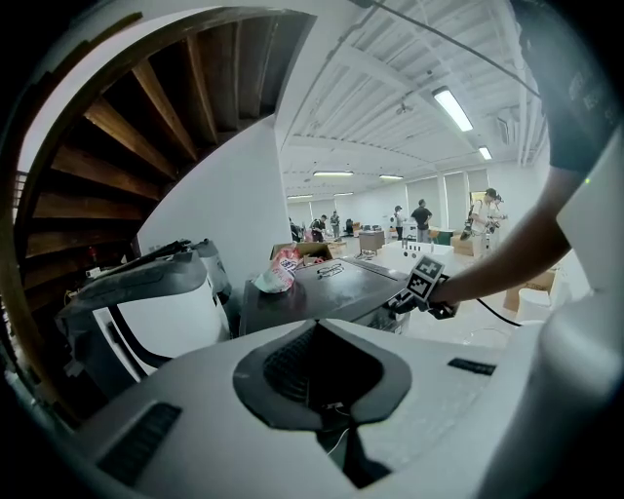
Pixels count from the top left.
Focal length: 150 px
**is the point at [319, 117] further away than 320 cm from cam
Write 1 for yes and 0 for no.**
0

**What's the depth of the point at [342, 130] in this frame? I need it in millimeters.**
Its depth is about 2144 mm.

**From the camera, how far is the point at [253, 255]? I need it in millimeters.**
About 1631 mm from the camera.

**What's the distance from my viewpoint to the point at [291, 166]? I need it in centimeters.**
Depth: 355.3 cm.

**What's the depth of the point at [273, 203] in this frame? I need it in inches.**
Depth: 66.1 in.

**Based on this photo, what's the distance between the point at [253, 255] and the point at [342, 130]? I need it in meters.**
2.527 m or so.

